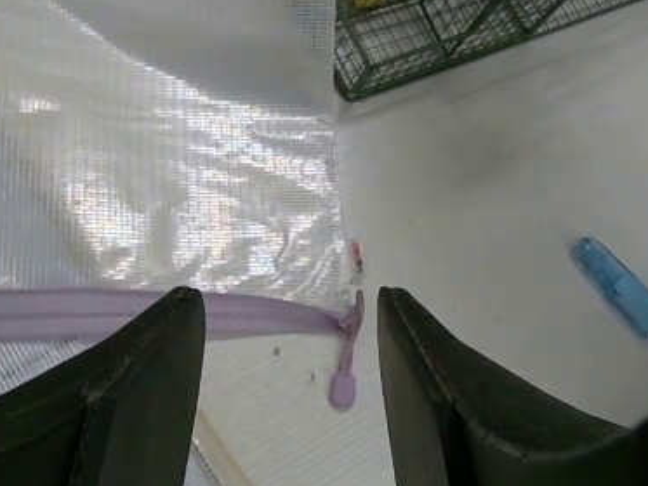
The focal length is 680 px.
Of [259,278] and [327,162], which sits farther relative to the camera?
[327,162]

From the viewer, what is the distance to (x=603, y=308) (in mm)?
482

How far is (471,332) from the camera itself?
17.63 inches

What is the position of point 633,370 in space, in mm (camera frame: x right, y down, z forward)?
(214, 88, 472)

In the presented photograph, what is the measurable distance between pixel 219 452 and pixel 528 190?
0.934ft

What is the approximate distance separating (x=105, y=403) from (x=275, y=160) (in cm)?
36.9

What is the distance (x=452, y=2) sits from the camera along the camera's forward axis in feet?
1.744

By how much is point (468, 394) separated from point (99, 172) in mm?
363

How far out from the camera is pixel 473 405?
8.2 centimetres

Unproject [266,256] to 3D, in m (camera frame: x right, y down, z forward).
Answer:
(-0.036, 0.008, 0.422)

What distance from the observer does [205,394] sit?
390 millimetres

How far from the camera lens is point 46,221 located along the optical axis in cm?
38.9

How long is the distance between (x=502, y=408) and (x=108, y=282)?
0.340 metres

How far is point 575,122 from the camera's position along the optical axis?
0.530 metres

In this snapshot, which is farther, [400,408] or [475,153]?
[475,153]

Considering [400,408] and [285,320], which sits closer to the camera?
[400,408]

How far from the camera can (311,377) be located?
16.10 inches

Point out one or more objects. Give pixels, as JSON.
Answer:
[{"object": "clear mesh pouch", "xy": [16, 146]}]
